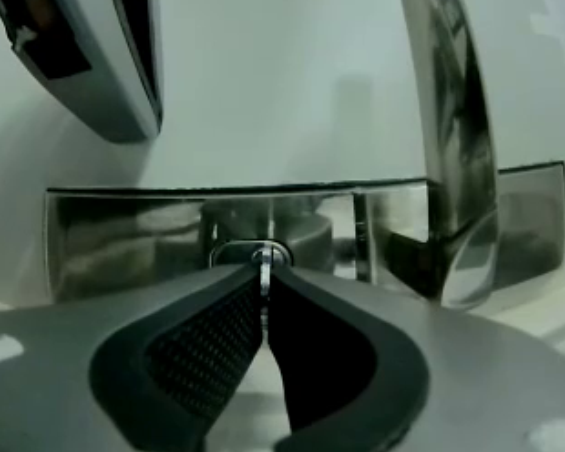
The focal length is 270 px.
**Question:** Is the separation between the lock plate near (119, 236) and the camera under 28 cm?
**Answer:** yes

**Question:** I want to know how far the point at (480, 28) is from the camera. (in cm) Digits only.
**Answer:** 12.8

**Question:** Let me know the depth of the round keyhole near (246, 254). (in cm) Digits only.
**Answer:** 14.8

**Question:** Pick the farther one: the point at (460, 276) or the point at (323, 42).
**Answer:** point at (323, 42)

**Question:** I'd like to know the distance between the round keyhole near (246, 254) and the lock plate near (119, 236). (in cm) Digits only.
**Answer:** 6.9

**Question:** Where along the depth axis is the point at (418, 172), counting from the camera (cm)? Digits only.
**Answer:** 14.0

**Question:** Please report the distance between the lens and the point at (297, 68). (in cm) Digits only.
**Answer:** 13.3

